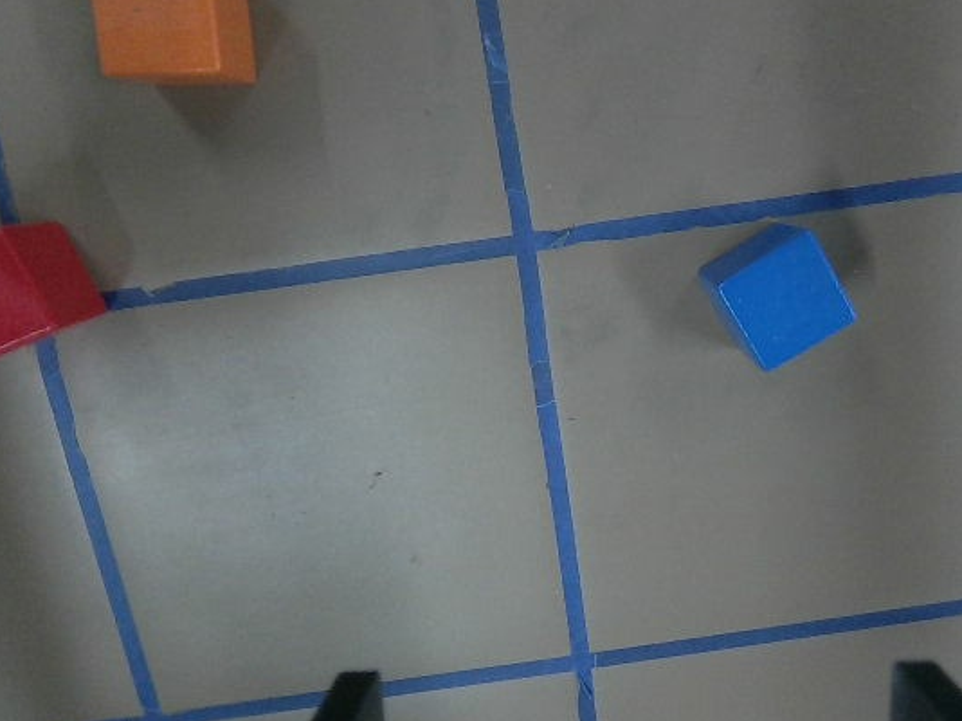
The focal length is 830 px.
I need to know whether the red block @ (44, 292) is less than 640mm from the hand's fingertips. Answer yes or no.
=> yes
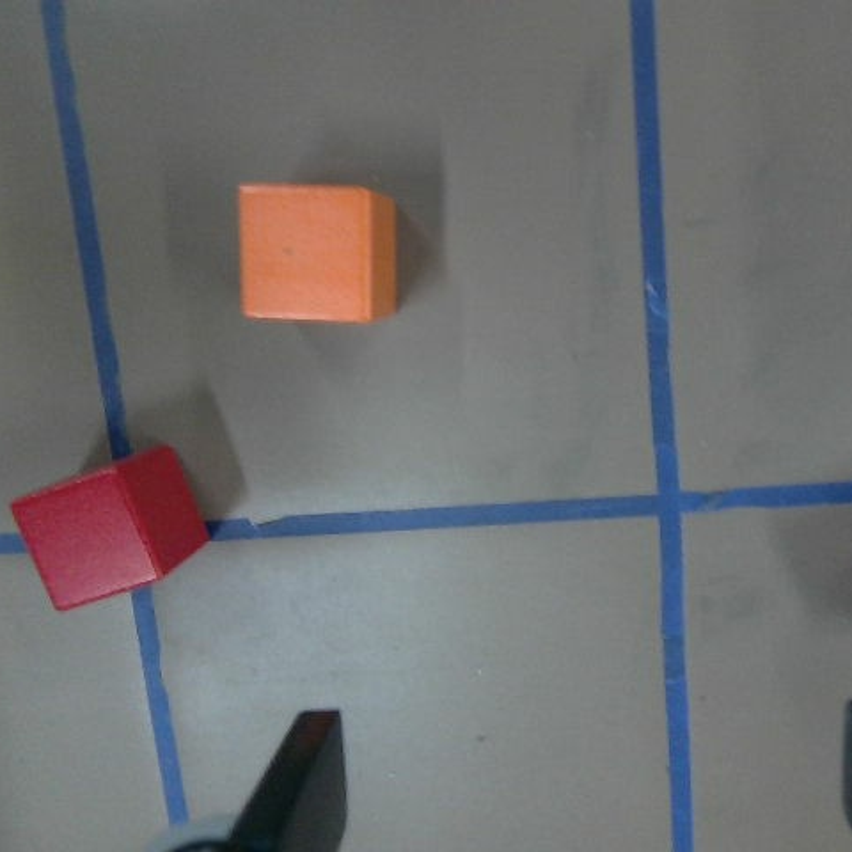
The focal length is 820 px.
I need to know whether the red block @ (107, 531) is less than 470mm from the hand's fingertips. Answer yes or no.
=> yes
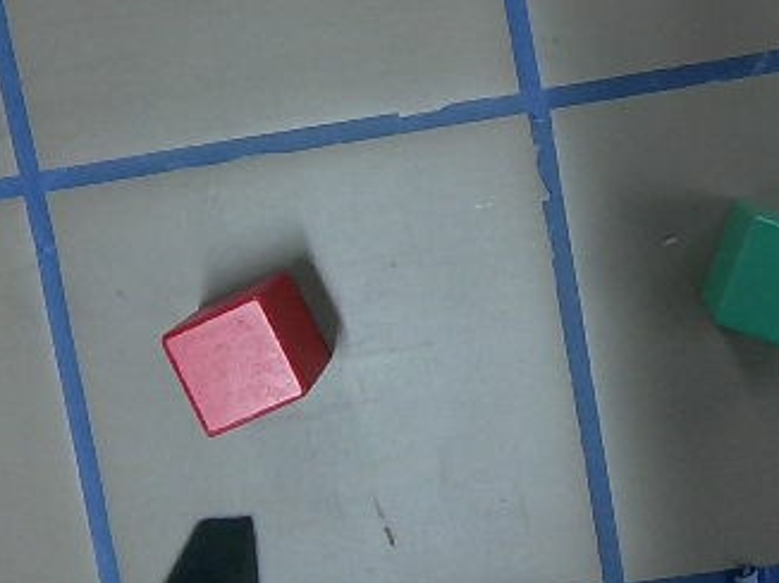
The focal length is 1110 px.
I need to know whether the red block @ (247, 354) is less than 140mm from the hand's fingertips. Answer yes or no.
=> no
